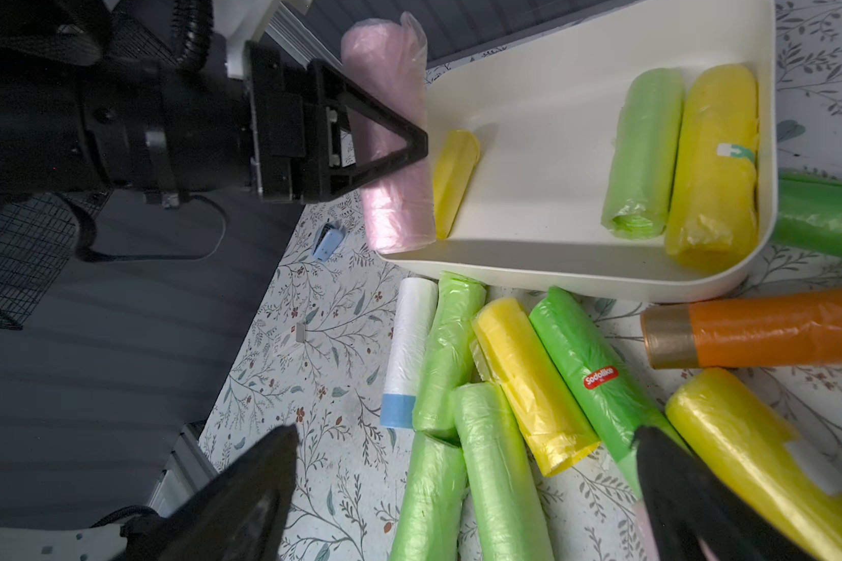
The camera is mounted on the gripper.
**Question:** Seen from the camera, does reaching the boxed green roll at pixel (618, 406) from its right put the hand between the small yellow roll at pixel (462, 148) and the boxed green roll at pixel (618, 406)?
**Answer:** No

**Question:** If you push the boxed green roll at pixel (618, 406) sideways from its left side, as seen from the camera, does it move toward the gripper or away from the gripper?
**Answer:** Away from the gripper

